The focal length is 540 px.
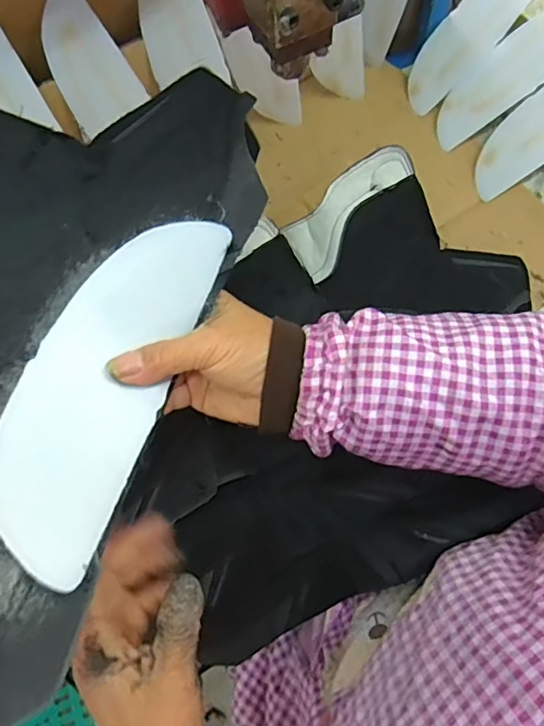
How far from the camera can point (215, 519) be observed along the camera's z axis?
0.434 meters

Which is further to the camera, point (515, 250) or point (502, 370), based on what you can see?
point (515, 250)

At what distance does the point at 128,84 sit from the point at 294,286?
27.2 centimetres

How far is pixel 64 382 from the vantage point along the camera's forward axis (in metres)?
0.290

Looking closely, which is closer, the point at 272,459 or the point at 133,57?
the point at 272,459

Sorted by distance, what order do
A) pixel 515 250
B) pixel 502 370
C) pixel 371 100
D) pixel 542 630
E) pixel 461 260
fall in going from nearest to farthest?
pixel 542 630, pixel 502 370, pixel 461 260, pixel 515 250, pixel 371 100

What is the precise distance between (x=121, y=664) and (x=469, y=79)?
25.44 inches

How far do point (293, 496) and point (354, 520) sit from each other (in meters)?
0.051

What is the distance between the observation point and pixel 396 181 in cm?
45.7

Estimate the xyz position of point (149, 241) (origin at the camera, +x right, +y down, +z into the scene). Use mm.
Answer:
(-72, -72, 314)

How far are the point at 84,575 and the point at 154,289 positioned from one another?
0.515ft

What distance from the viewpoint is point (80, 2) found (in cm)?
46.1

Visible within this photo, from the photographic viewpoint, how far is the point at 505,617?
0.273 m

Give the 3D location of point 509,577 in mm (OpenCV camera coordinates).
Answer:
(132, 118, 305)

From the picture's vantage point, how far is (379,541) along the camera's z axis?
42.2 cm

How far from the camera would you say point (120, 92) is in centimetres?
51.7

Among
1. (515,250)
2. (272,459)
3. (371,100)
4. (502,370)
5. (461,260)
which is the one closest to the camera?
(502,370)

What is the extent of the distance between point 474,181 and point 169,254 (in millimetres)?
422

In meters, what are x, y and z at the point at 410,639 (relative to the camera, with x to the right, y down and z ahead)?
(0.078, 0.154, 0.314)

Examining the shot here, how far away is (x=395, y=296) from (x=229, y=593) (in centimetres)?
28.5

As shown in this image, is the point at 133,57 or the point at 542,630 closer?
the point at 542,630

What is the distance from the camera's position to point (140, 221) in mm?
314

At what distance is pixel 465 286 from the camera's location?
0.476 metres
